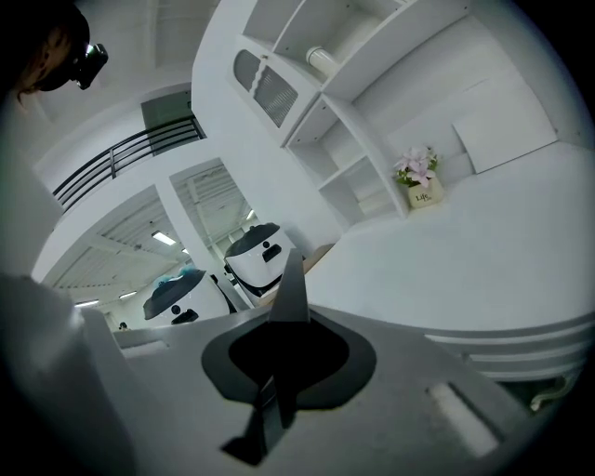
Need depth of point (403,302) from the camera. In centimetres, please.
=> Approximately 17cm.
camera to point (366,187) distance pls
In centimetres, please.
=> I'd estimate 64cm.
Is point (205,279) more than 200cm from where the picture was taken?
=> nope
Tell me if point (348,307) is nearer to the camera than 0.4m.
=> yep
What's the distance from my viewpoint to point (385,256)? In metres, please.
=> 0.30m from the camera.
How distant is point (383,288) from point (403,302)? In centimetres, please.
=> Around 5cm, point to point.
